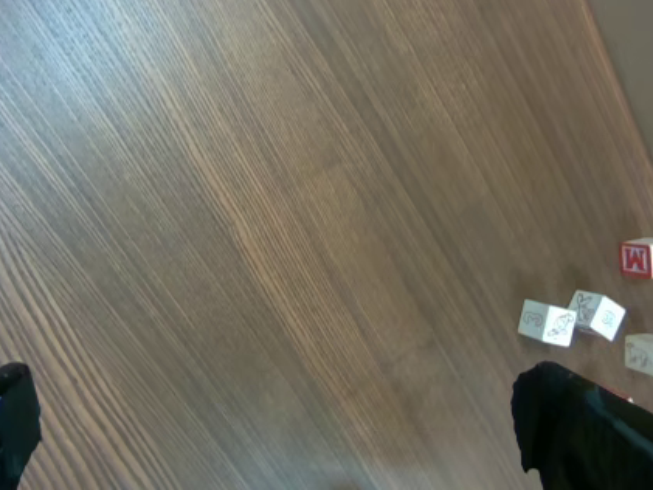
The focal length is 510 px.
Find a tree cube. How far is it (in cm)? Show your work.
Location: (647, 255)
Endpoints: (649, 238), (649, 278)
Apparent size = 278 − 238 = 40 px
Actual size ≈ 3.6 cm
Distance from the camera = focal length × actual size / apparent size = 510 × 3.6 / 40 = 45.9 cm
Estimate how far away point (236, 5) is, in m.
0.360
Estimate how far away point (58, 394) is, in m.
0.328
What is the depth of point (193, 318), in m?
0.353
